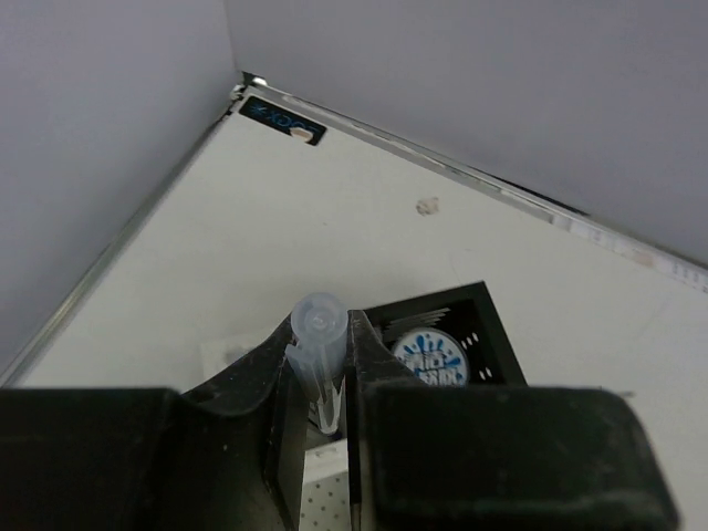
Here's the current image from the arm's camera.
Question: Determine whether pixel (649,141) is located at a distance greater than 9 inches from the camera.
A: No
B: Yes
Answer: B: Yes

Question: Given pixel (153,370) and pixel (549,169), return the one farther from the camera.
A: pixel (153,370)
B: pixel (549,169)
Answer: B: pixel (549,169)

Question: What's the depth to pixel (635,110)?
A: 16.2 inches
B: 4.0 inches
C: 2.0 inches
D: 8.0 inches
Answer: A: 16.2 inches

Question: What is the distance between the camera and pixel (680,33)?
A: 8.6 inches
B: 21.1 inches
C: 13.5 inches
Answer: C: 13.5 inches

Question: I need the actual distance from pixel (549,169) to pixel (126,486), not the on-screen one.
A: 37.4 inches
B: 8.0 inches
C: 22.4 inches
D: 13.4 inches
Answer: C: 22.4 inches

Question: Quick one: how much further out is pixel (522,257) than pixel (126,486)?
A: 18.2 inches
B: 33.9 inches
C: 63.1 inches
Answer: A: 18.2 inches

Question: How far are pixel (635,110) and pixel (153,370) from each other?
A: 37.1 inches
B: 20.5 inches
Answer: B: 20.5 inches

